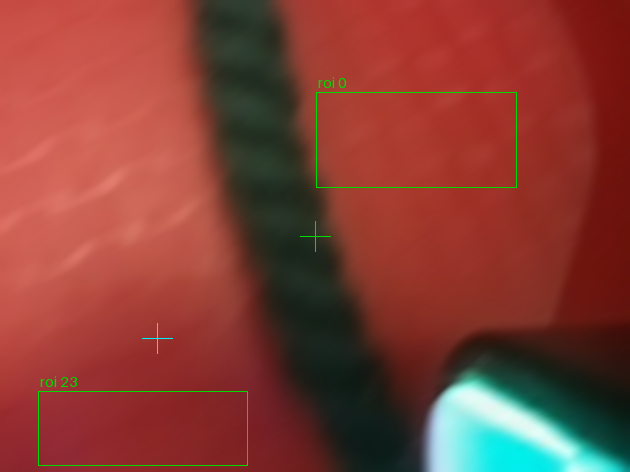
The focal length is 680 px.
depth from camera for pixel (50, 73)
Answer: 0.113 m
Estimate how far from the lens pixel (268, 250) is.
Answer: 0.120 m
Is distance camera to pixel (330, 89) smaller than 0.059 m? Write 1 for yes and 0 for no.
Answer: 0
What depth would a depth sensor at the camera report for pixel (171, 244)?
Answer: 0.116 m
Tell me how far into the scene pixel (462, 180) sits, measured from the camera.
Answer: 0.131 m
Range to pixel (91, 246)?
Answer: 0.112 m
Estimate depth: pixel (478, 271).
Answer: 0.130 m
